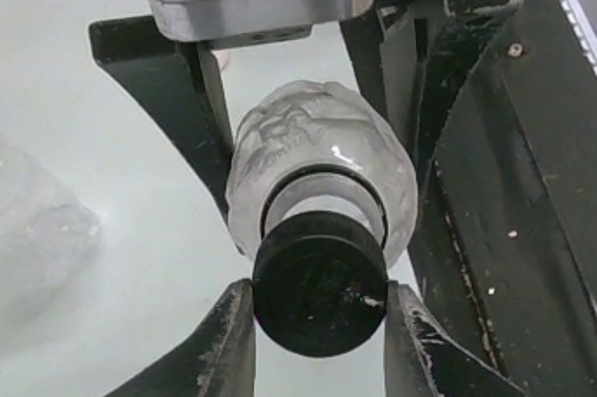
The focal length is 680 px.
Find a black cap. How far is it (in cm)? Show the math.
Location: (319, 275)
Edges: (320, 211), (320, 356)
Apparent size = 356 - 211 = 145 px
True size ≈ 3.2 cm
Depth = focal length * true size / apparent size = 680 * 3.2 / 145 = 15.0 cm
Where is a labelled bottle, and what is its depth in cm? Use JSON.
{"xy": [322, 188], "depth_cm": 17.5}
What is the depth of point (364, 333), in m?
0.150
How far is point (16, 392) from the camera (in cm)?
44.2
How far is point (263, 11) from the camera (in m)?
0.127
